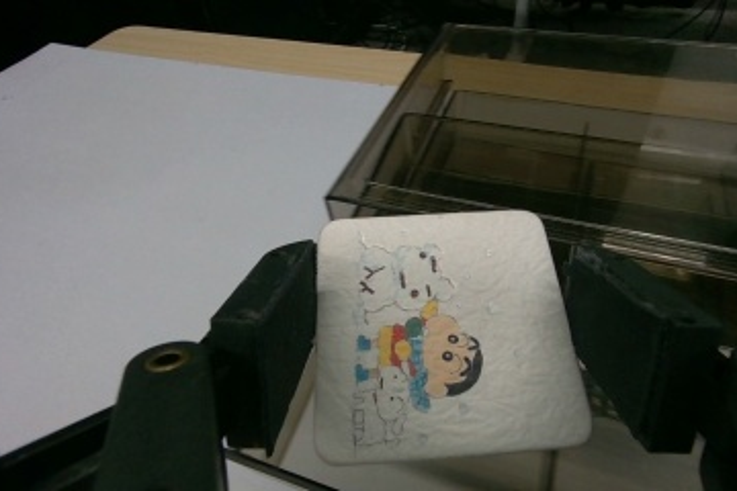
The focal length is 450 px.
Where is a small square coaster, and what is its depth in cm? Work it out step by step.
Position in the image: (449, 373)
Edge pixels: (318, 343), (567, 327)
Size in pixels = √((567 − 318)² + (343 − 327)²) = 250 px
Real size ≈ 5.0 cm
Distance from the camera = focal length × real size / size in pixels = 450 × 5.0 / 250 = 9.0 cm
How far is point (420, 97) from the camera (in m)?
0.199
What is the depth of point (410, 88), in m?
0.184
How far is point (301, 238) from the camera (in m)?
0.273
